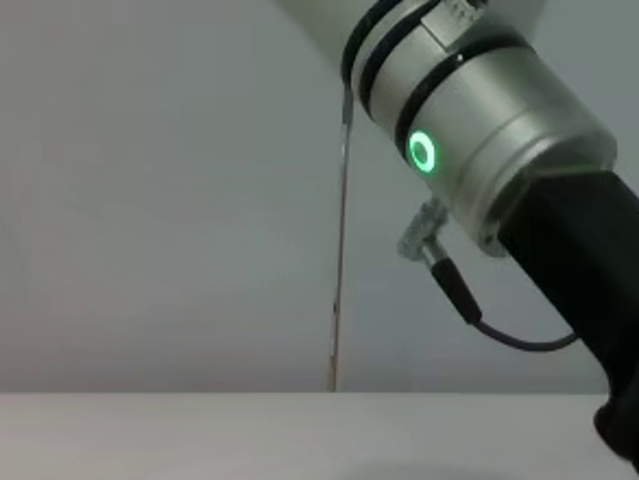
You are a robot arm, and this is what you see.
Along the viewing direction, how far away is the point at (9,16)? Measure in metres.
Approximately 0.726m

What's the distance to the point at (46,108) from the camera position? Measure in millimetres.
Approximately 738mm

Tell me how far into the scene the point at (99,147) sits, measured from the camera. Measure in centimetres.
Approximately 74.6cm

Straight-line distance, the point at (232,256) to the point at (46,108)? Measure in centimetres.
Approximately 13.0cm

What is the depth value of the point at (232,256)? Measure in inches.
Approximately 30.2in

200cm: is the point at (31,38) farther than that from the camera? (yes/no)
No

